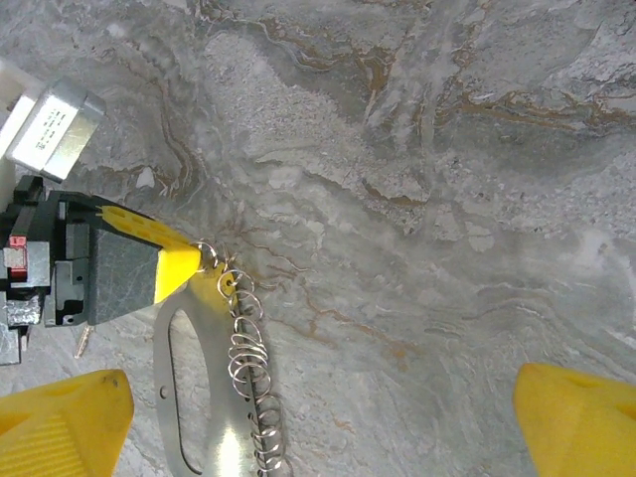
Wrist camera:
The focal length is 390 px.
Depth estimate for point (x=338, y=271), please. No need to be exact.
221 millimeters
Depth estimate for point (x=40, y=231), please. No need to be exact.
171 millimeters
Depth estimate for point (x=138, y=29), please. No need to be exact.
361 millimeters
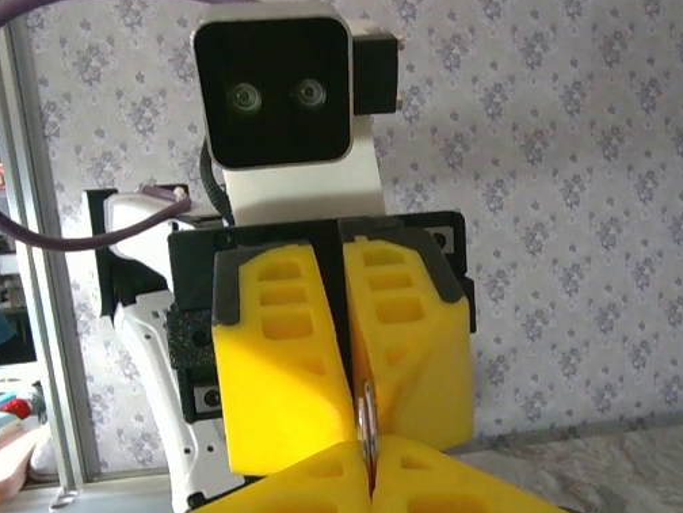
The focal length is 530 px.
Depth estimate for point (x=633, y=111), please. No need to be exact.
737 millimeters
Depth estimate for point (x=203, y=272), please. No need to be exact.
165 millimeters
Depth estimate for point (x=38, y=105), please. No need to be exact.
683 millimeters
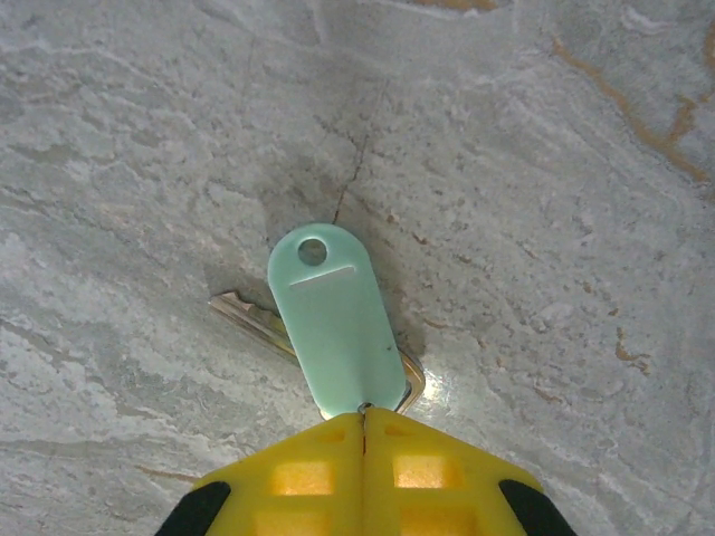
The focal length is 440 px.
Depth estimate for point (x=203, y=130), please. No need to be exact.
86 millimeters
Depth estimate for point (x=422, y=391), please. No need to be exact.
108 millimeters
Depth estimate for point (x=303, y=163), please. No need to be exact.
88 millimeters
